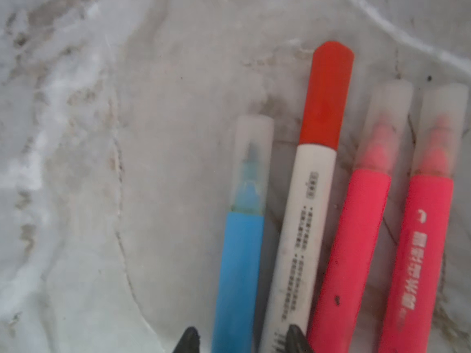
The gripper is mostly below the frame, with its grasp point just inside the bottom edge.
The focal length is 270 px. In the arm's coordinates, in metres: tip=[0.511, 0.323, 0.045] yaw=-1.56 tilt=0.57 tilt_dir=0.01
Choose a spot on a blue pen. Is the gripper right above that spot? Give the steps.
Blue pen: pixel (233, 334)
Spot straight below the gripper: (239, 334)
Gap right in the image ≈ -0.002 m
Gap up in the image ≈ 0.000 m
Image right, in the arm's axes = (cos(yaw), sin(yaw)) = (cos(-1.56), sin(-1.56)) = (0.011, -1.000)
Image up, in the arm's axes = (-sin(yaw), cos(yaw)) = (1.000, 0.011)
Move = gap right · image right + gap up · image up = -0.002 · (0.011, -1.000) + 0.000 · (1.000, 0.011) = (0.000, 0.002) m
Target = tip + move = (0.511, 0.323) + (0.000, 0.002) = (0.511, 0.325) m
Distance to move = √(0.000² + 0.002²) = 0.002 m
Lined up (within 0.02 m)? 0.002 < 0.02, so yes
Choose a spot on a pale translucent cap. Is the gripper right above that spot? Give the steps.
Pale translucent cap: pixel (445, 101)
Spot straight below the gripper: (239, 334)
Gap right in the image ≈ 0.085 m
Gap up in the image ≈ 0.084 m
Image right, in the arm's axes = (cos(yaw), sin(yaw)) = (cos(-1.56), sin(-1.56)) = (0.011, -1.000)
Image up, in the arm's axes = (-sin(yaw), cos(yaw)) = (1.000, 0.011)
Move = gap right · image right + gap up · image up = 0.085 · (0.011, -1.000) + 0.084 · (1.000, 0.011) = (0.085, -0.084) m
Target = tip + move = (0.511, 0.323) + (0.085, -0.084) = (0.596, 0.239) m
Distance to move = √(0.085² + (-0.084)²) = 0.120 m
Lined up (within 0.02 m)? 0.120 ≥ 0.02, so no
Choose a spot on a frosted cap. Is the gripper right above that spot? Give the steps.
Frosted cap: pixel (254, 125)
Spot straight below the gripper: (239, 334)
Gap right in the image ≈ 0.007 m
Gap up in the image ≈ 0.076 m
Image right, in the arm's axes = (cos(yaw), sin(yaw)) = (cos(-1.56), sin(-1.56)) = (0.011, -1.000)
Image up, in the arm's axes = (-sin(yaw), cos(yaw)) = (1.000, 0.011)
Move = gap right · image right + gap up · image up = 0.007 · (0.011, -1.000) + 0.076 · (1.000, 0.011) = (0.076, -0.006) m
Target = tip + move = (0.511, 0.323) + (0.076, -0.006) = (0.587, 0.317) m
Distance to move = √(0.076² + (-0.006)²) = 0.076 m
Lined up (within 0.02 m)? 0.076 ≥ 0.02, so no
